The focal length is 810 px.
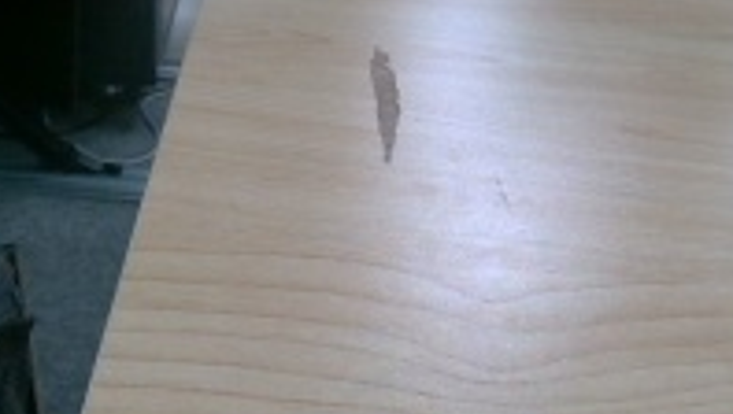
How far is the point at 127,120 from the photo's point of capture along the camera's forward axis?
4.174 feet

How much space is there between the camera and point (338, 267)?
227 millimetres

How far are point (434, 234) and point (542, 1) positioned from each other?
225mm

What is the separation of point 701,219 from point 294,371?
16.3 cm

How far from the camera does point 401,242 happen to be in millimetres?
242

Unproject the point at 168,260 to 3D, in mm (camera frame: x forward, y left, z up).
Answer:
(219, 54, -15)

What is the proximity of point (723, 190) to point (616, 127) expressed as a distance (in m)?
0.05

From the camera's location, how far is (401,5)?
0.39 m

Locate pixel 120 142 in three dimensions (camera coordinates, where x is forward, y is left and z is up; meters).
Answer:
(1.231, 0.378, 0.098)

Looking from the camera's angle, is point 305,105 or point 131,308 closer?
point 131,308

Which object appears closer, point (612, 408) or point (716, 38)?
point (612, 408)

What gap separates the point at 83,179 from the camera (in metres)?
1.13

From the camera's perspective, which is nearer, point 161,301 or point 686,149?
point 161,301

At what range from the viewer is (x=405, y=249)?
239mm

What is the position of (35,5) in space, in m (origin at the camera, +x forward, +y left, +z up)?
(1.058, 0.435, 0.263)

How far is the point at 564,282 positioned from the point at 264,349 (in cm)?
9.5

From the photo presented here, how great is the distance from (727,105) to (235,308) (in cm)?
25.7

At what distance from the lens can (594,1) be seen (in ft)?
1.45

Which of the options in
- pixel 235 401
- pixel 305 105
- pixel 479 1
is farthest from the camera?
pixel 479 1

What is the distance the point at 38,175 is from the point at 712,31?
0.94 meters

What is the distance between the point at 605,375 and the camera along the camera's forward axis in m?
0.21

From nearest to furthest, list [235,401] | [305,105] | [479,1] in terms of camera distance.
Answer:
1. [235,401]
2. [305,105]
3. [479,1]

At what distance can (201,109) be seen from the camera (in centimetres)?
28.8
